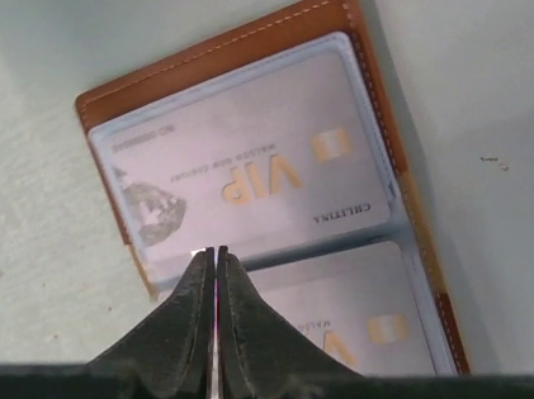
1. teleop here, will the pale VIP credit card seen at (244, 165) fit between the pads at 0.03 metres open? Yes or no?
No.
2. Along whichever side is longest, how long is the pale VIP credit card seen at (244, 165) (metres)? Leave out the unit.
0.091
